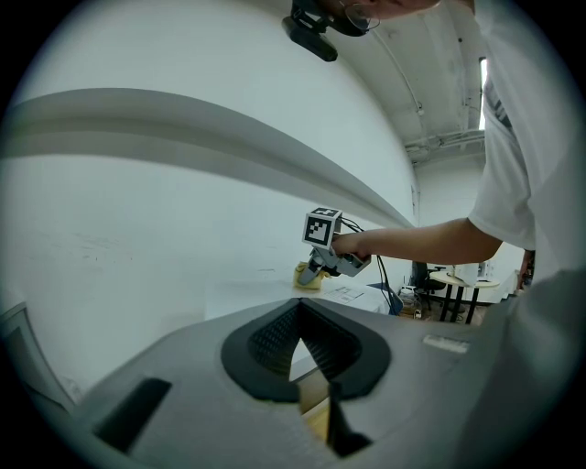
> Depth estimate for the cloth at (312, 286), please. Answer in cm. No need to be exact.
34
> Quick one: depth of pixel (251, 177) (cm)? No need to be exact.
52
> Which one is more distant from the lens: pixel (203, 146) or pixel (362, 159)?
pixel (362, 159)
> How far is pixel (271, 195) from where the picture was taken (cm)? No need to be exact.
57
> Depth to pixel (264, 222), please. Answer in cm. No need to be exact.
55
